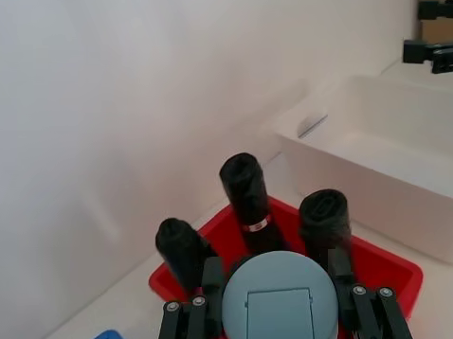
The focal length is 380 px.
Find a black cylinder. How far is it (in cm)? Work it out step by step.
Position in the image: (185, 250)
Edge pixels: (168, 266), (199, 235)
Apparent span = √((199 − 168)² + (266 − 235)²) = 44 px
Physical span ≈ 3.8 cm
Distance from the camera = focal length × physical span ÷ apparent span = 380 × 3.8 ÷ 44 = 32.8 cm
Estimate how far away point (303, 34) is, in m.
0.63
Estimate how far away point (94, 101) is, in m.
0.42
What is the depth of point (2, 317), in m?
0.42
